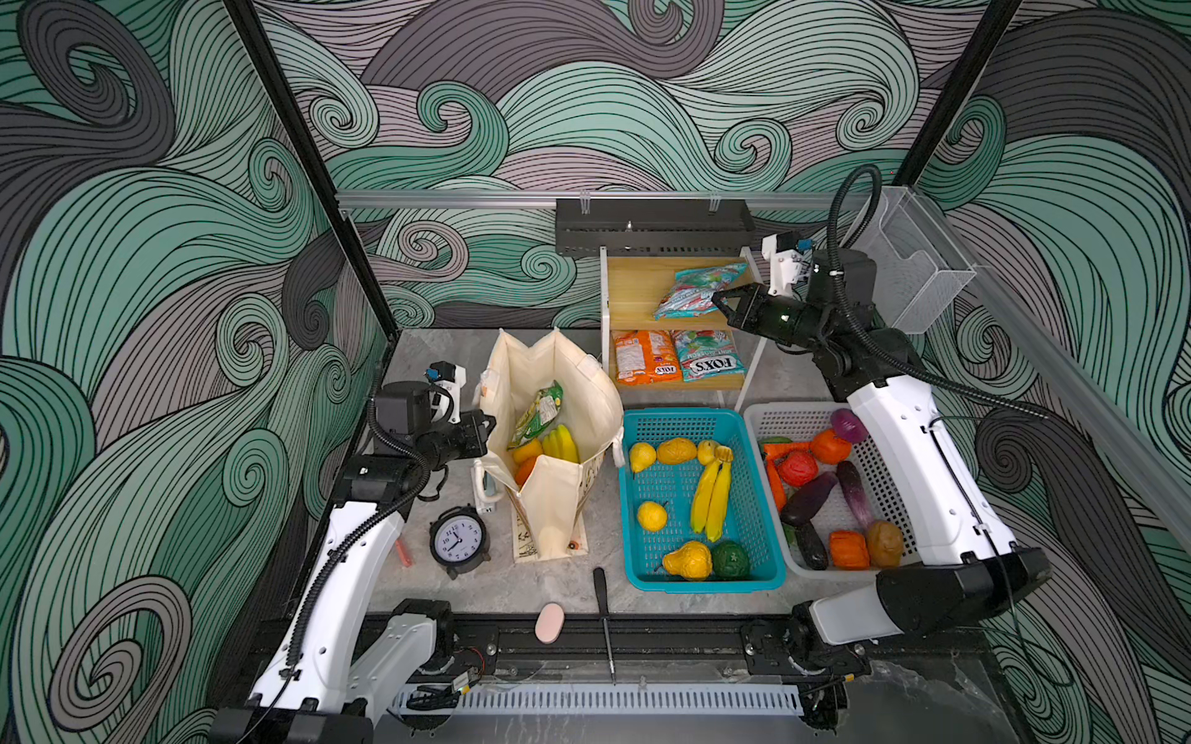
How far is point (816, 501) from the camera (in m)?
0.877
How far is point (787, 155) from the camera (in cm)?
91.6
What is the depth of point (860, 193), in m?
0.971
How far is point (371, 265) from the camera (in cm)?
111.6
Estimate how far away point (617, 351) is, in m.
0.952
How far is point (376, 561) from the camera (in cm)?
47.0
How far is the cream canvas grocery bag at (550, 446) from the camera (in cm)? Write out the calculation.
Physical size ≈ 42.8 cm
Edge pixels: (550, 332), (550, 559)
Size in the image = 559 - 332 = 227 px
Focal length ≈ 450 px
Depth = focal length · physical size / size in the image = 450 · 42.8 / 227 = 84.8 cm
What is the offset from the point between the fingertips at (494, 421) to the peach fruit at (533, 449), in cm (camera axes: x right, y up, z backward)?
4.6, -7.9, -17.8
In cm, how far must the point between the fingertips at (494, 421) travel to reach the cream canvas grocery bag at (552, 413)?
21.4
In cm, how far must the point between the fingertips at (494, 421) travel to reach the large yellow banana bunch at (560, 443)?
20.8
